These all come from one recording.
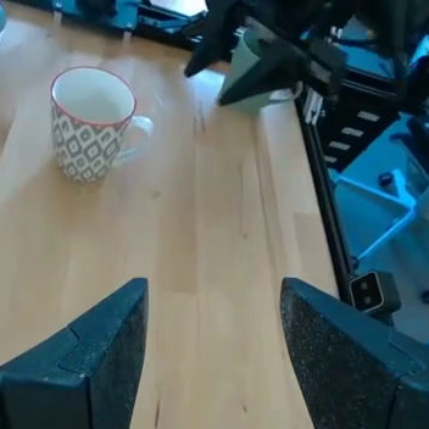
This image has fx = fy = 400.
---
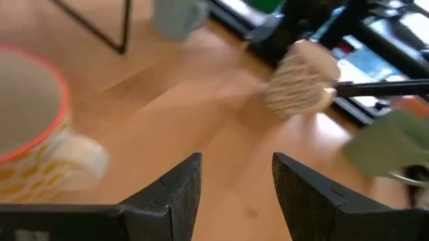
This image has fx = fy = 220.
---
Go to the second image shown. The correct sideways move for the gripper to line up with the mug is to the right.
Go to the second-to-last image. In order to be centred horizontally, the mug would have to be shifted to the right.
